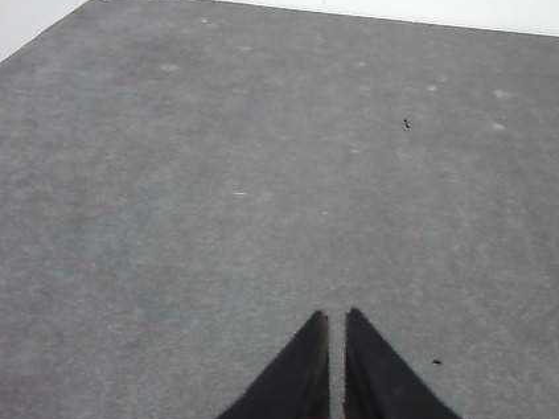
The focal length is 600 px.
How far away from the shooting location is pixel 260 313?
11.63 inches

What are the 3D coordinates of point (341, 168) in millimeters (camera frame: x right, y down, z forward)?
(43, -28, 412)

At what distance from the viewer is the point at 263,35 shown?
0.631 m

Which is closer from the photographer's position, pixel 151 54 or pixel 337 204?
pixel 337 204

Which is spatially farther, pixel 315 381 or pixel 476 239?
pixel 476 239

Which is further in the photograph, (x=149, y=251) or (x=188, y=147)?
(x=188, y=147)

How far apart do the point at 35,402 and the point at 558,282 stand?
0.261 m

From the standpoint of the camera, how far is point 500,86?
0.548 m

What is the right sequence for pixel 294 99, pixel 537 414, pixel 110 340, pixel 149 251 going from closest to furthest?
pixel 537 414 < pixel 110 340 < pixel 149 251 < pixel 294 99

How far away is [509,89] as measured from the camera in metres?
0.543

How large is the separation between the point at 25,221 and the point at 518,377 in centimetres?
27.1

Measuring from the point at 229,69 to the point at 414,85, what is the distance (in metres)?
0.170

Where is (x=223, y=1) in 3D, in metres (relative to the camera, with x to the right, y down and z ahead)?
(-0.065, -0.246, 0.712)

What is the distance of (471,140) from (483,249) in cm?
14.0

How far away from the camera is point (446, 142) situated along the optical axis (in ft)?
1.480

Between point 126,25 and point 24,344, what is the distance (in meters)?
0.429

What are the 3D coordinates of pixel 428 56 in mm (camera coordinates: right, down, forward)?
(155, -159, 606)

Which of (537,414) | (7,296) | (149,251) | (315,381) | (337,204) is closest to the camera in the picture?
(315,381)

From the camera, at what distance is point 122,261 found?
0.325 m

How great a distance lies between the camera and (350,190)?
38.8cm

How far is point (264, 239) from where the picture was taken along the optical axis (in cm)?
34.3

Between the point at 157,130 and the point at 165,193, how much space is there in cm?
8.5

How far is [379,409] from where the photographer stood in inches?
3.32
